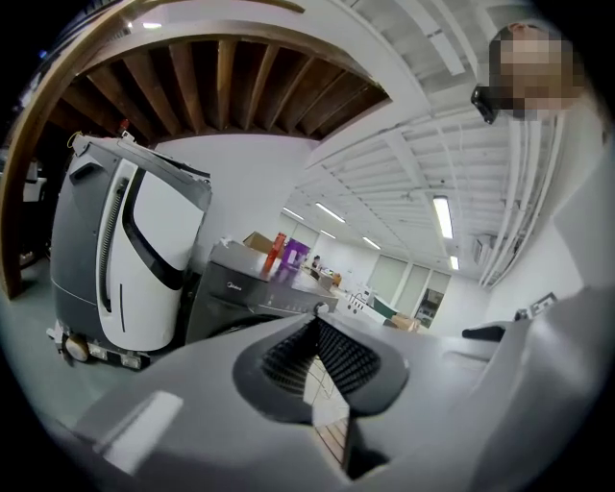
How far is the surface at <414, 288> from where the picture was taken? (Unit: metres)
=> About 4.862 metres.
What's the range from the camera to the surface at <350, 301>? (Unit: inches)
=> About 126.9 inches.
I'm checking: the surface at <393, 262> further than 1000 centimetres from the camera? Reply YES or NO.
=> NO.
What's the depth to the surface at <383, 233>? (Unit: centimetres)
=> About 424.9 centimetres.
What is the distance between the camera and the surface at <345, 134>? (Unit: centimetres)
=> About 139.0 centimetres.
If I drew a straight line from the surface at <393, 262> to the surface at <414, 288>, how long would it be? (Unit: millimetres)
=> About 1417 millimetres.
